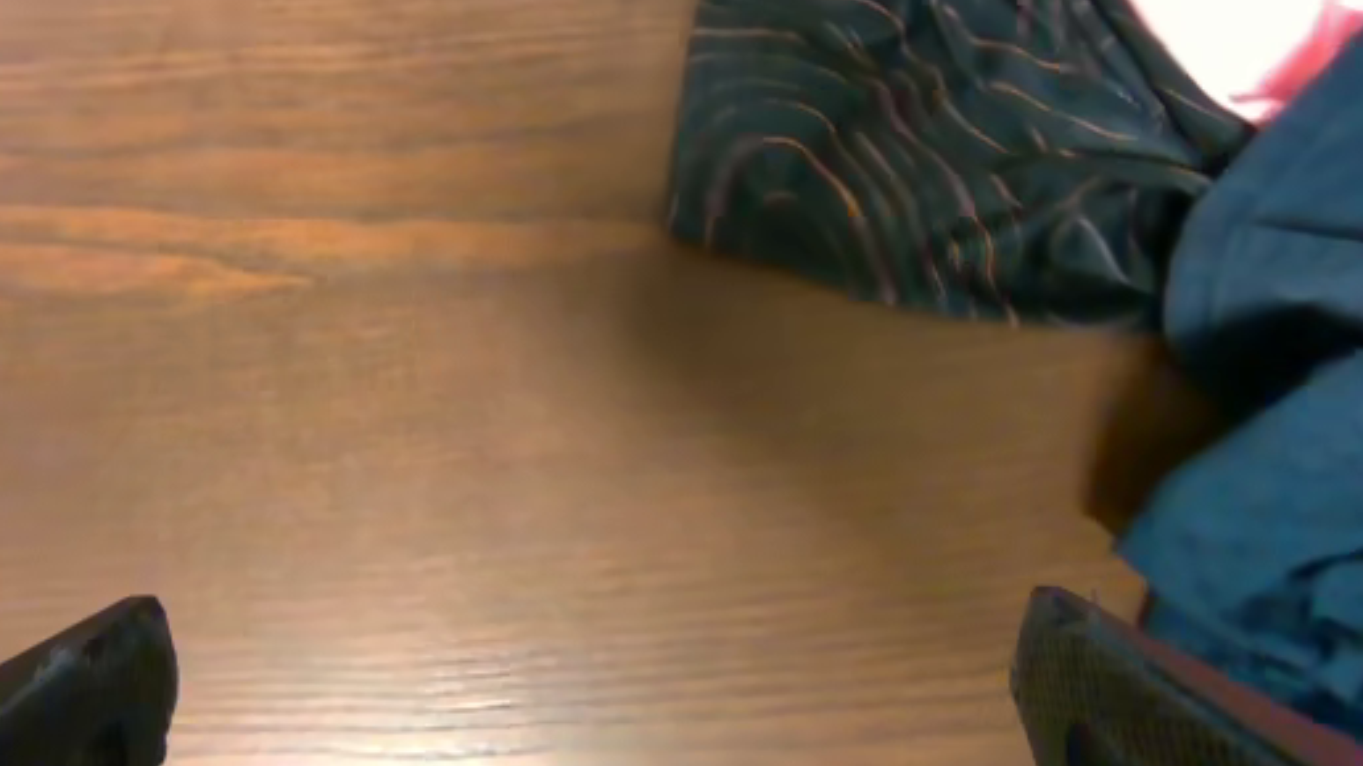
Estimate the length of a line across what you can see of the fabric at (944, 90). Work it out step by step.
Actual size ≈ 17.9 cm
Edge pixels: (691, 52), (1244, 137)
Apparent size = √((1244 - 691)² + (137 - 52)²) = 559 px
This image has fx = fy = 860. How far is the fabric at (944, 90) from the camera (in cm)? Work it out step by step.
Depth = focal length · actual size / apparent size = 860 · 17.9 / 559 = 27.5 cm
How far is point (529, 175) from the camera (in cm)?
28.7
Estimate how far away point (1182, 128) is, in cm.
27.7
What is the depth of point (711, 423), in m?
0.268
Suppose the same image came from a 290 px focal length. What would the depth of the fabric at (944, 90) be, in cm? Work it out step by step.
Depth = focal length · actual size / apparent size = 290 · 17.9 / 559 = 9.3 cm
